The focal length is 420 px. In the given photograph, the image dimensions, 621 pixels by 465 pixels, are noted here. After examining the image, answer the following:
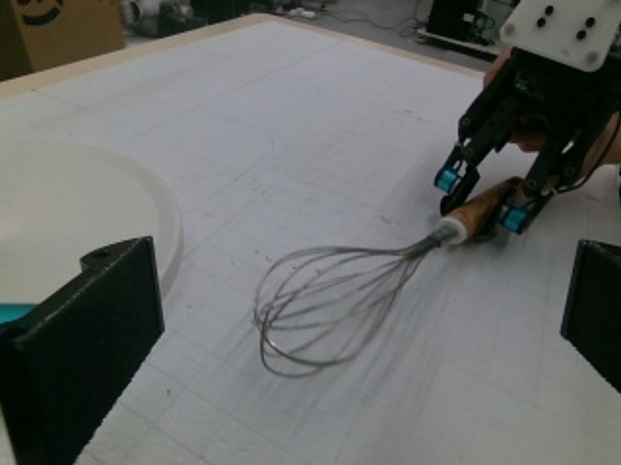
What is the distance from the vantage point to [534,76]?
0.874 ft

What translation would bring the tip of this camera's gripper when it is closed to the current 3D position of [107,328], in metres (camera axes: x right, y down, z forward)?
(-0.047, 0.009, -0.040)

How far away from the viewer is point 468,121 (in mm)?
290

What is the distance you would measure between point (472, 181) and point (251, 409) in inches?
8.19

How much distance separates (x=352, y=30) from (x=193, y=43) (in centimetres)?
319.9

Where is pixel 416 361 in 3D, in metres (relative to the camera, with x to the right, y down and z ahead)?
(0.053, 0.065, 0.210)

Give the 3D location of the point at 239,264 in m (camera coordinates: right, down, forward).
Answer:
(-0.041, 0.019, 0.247)

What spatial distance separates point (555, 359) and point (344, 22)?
3743 mm

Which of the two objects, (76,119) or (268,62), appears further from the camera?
(268,62)

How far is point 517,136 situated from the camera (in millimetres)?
307

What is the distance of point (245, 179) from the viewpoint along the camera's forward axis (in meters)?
0.317

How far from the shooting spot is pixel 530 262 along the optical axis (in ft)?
0.926

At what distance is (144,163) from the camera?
31.7cm

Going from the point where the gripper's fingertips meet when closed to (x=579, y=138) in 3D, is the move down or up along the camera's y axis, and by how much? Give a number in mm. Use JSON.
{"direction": "up", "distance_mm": 66}

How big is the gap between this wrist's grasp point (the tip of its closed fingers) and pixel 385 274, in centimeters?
14.7

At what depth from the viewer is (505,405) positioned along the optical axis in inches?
7.73

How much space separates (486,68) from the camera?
315.0 cm

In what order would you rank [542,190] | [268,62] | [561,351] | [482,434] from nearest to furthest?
[482,434] → [561,351] → [542,190] → [268,62]

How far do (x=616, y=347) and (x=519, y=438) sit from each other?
0.135 meters

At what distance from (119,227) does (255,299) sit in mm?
91

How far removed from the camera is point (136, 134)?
347 mm

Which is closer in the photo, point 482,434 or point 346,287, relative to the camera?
point 482,434

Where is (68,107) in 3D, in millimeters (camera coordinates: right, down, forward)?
(-210, -109, 368)

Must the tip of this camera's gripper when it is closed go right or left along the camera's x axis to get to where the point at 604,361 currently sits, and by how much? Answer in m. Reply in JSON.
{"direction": "right", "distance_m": 0.044}

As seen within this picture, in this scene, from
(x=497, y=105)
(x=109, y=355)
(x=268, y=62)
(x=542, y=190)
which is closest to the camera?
(x=109, y=355)

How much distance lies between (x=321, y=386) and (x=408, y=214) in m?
0.158

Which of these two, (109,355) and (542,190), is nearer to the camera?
(109,355)
